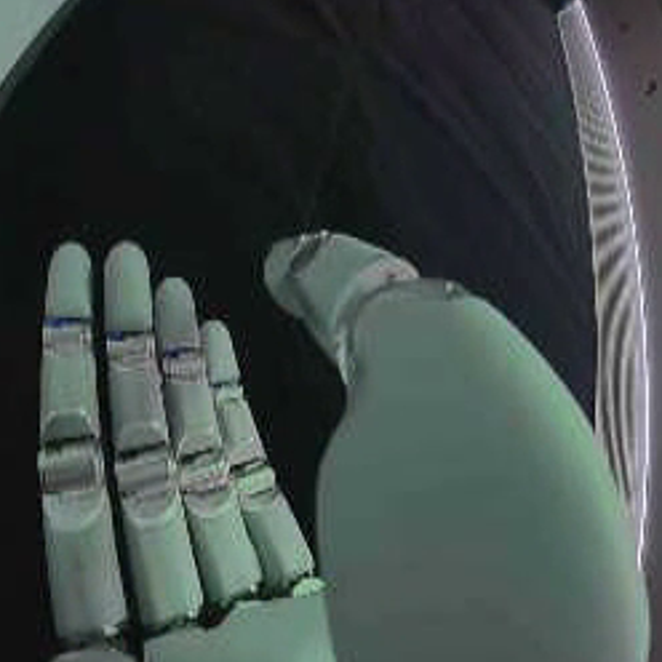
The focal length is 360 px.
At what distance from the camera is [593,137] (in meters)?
1.513

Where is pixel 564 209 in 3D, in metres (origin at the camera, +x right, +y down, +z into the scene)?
(0.971, -0.428, 1.313)

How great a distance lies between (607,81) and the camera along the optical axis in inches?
59.02

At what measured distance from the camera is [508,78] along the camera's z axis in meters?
1.175

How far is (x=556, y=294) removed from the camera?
1174 mm

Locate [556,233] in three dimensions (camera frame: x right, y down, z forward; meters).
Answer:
(0.867, -0.320, 1.234)

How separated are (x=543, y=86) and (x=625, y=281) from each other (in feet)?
2.622

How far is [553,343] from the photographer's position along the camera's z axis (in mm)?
1126

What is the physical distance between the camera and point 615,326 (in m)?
1.299

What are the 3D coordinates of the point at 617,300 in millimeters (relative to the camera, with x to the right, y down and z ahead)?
(1267, -142, 1312)

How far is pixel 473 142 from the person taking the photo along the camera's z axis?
96.6 cm

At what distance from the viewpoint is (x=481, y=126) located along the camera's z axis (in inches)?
39.68

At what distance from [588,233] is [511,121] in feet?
2.292

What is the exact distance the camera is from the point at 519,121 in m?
1.169
